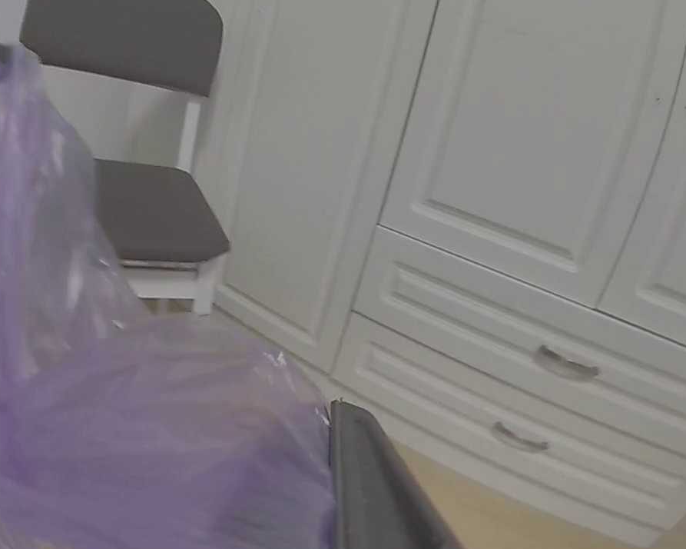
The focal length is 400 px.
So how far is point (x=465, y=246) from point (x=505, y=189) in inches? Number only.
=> 4.5
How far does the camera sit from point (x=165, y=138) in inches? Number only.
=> 36.0
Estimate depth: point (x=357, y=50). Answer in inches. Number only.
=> 25.2
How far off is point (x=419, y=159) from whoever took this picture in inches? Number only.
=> 25.8
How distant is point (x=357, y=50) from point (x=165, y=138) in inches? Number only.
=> 22.0
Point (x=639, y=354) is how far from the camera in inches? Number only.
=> 22.5
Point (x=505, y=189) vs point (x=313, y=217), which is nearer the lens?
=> point (x=505, y=189)
